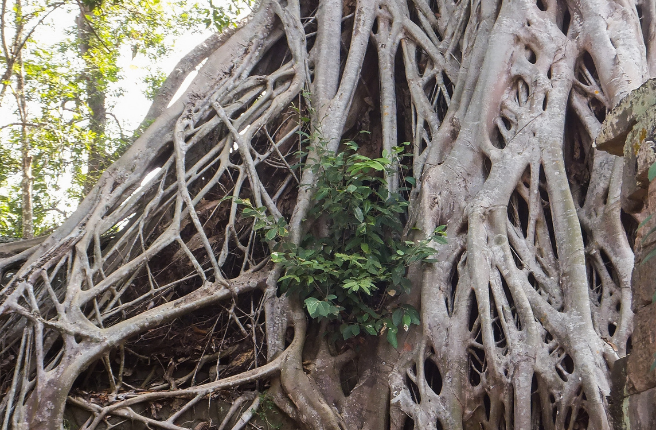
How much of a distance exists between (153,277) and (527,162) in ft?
8.62

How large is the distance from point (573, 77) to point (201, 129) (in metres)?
2.60

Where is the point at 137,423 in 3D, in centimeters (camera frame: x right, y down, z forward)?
(-110, 121, 404)

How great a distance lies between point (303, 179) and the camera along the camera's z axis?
4665 mm

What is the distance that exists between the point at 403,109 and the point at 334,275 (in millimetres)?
1817

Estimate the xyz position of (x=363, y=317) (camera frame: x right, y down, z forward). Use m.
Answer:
(0.21, 0.60, 4.04)

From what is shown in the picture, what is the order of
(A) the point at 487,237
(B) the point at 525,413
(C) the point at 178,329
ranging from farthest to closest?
1. (C) the point at 178,329
2. (A) the point at 487,237
3. (B) the point at 525,413

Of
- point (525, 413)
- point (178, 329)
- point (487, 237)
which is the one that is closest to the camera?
point (525, 413)

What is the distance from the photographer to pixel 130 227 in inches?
191

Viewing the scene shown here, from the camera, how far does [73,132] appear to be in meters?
8.46

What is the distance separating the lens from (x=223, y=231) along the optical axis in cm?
515

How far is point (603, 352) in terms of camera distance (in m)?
3.38

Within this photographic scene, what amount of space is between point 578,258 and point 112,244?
3.10m

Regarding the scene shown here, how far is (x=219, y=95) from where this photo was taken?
17.2 feet

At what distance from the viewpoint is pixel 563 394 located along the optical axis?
10.9 ft

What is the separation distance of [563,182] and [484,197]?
18.1 inches

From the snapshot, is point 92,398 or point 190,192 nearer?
point 92,398

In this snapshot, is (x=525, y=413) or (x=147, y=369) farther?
(x=147, y=369)

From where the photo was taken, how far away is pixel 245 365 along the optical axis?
14.5 feet

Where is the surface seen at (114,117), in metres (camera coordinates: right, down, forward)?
(-2.76, -1.26, 9.05)

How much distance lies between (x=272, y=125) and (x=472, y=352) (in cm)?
233

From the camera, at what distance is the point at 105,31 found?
348 inches

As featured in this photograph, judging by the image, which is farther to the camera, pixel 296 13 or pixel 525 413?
pixel 296 13
